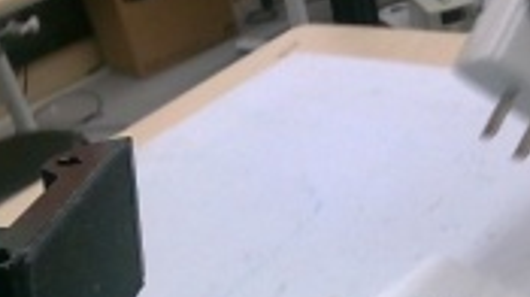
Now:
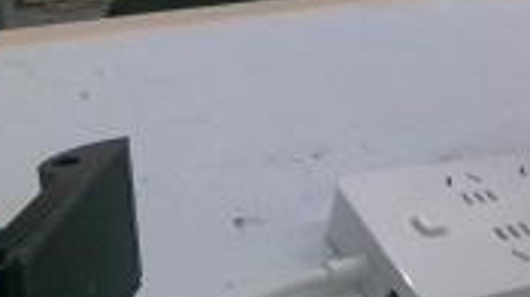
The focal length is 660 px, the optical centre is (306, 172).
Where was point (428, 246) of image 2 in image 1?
out of view
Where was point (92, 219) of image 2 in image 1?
on the gripper
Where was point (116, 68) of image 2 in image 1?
out of view
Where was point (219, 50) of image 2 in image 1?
out of view
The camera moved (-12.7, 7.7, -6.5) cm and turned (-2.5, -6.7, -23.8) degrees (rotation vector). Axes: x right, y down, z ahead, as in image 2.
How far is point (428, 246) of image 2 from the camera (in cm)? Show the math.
Same point in image 1: out of view, so can't triangulate
Depth by eye ≈ 26.1 cm
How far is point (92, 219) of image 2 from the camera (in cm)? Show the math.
Same point in image 1: it moves with the camera, so can't triangulate
Depth by eye ≈ 8.8 cm
